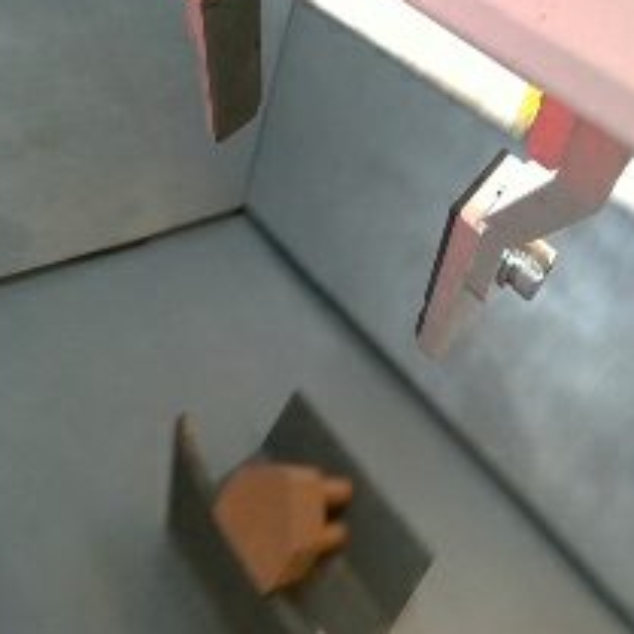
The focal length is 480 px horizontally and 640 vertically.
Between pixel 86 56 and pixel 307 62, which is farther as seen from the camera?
pixel 307 62

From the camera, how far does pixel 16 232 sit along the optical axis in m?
0.37

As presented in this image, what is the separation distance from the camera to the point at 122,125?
0.43 metres

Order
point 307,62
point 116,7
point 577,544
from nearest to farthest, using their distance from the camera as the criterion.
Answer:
point 577,544, point 116,7, point 307,62

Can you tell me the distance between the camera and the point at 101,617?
0.25 m

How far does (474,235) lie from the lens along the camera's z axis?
3.97 inches

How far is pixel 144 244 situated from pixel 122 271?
1.58 inches

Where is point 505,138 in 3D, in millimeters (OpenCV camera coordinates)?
(178, -128, 455)

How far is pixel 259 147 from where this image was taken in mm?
536

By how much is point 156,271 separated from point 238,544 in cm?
26.0

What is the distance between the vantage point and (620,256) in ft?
1.30

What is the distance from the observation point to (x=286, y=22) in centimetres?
57.0

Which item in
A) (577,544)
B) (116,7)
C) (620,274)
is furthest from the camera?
(116,7)

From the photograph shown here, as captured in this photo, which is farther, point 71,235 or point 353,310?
point 353,310

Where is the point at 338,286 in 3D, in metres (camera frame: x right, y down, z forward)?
(0.020, -0.022, 0.461)

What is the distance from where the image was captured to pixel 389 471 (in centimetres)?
36.3

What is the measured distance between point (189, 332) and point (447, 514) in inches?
8.95

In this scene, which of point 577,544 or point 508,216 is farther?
point 577,544

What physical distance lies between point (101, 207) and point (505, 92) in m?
0.43

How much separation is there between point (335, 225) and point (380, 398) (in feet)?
0.48

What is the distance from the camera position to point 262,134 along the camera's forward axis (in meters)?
0.54

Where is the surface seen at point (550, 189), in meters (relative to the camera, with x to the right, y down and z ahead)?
(0.044, -0.018, 0.090)

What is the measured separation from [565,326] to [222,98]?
34.2cm
